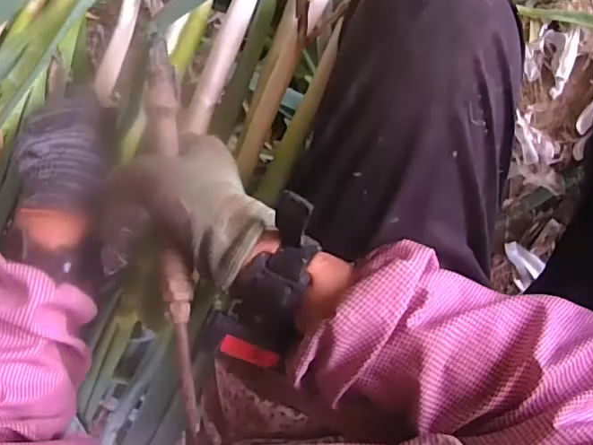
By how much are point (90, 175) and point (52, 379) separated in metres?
0.16

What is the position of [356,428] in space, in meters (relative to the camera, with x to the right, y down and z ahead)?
(0.044, 0.131, 0.335)

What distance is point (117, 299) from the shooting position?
45.8cm

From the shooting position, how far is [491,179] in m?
0.36

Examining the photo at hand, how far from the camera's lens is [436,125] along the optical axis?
326 mm

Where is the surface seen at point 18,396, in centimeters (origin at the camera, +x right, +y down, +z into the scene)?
(-18.6, 13.2, 34.2)

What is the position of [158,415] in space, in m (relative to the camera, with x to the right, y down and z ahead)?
(-0.116, 0.181, 0.476)

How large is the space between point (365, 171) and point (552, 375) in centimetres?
17.2

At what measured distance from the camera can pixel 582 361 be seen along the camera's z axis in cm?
28.0

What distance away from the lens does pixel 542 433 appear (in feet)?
0.83

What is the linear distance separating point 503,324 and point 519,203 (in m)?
0.50

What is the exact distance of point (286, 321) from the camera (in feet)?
1.09

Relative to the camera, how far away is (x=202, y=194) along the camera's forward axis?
1.092 feet

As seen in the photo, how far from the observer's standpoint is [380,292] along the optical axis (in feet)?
0.99

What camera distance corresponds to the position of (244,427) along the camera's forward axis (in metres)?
0.38
